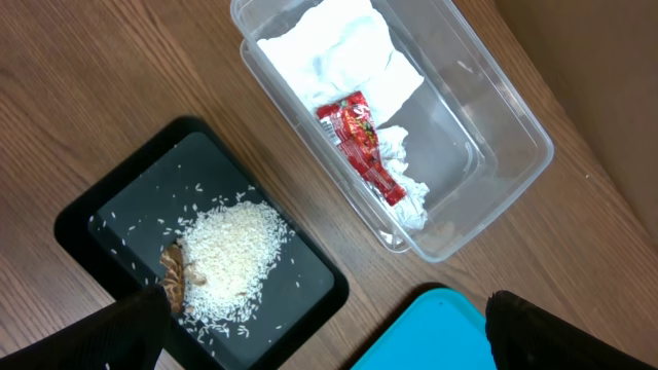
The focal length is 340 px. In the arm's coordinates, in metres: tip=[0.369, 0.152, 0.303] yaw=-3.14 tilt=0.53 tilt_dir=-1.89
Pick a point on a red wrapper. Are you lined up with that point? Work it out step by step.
Red wrapper: pixel (345, 117)
Spot straight below the gripper: (282, 224)
Error right in the image ≈ 0.066 m
Error up in the image ≈ 0.123 m
Image right, in the arm's axes = (cos(yaw), sin(yaw)) = (cos(-3.14), sin(-3.14)) = (-1.000, -0.002)
Image up, in the arm's axes = (-sin(yaw), cos(yaw)) = (0.002, -1.000)
Move = error right × image right + error up × image up = 0.066 × (-1.000, -0.002) + 0.123 × (0.002, -1.000) = (-0.066, -0.123) m
Target = tip + move = (0.369, 0.152) + (-0.066, -0.123) = (0.303, 0.029) m
Distance to move = √((-0.066)² + (-0.123)²) = 0.140 m
Lined up (within 0.02 m)? 0.140 ≥ 0.02, so no
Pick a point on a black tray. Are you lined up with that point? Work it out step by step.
Black tray: pixel (183, 159)
Spot straight below the gripper: (282, 224)
Error right in the image ≈ -0.114 m
Error up in the image ≈ 0.074 m
Image right, in the arm's axes = (cos(yaw), sin(yaw)) = (cos(-3.14), sin(-3.14)) = (-1.000, -0.002)
Image up, in the arm's axes = (-sin(yaw), cos(yaw)) = (0.002, -1.000)
Move = error right × image right + error up × image up = -0.114 × (-1.000, -0.002) + 0.074 × (0.002, -1.000) = (0.114, -0.074) m
Target = tip + move = (0.369, 0.152) + (0.114, -0.074) = (0.483, 0.078) m
Distance to move = √(0.114² + (-0.074)²) = 0.136 m
Lined up (within 0.02 m)? 0.136 ≥ 0.02, so no
